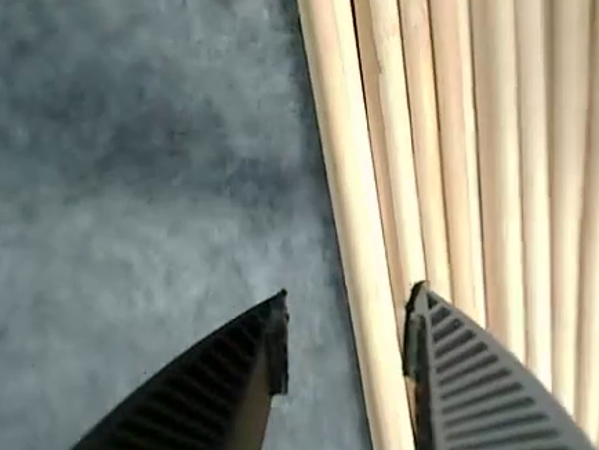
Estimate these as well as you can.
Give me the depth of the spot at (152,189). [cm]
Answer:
15 cm.
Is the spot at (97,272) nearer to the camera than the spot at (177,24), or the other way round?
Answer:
The spot at (177,24).
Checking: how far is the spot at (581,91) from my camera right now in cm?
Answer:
13 cm.
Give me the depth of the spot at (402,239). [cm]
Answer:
15 cm.
